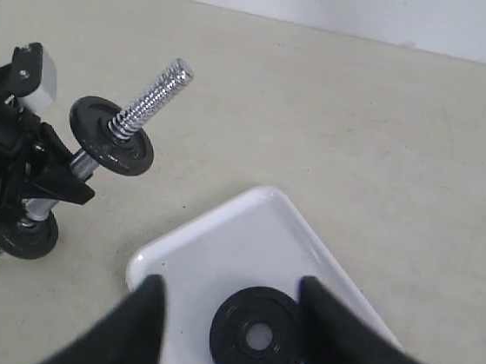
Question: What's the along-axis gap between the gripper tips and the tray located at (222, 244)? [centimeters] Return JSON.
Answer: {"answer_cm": 32.1}

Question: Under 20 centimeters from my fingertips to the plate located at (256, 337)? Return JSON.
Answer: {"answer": false}

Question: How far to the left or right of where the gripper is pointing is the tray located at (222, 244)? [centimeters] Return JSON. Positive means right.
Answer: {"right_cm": -1.2}

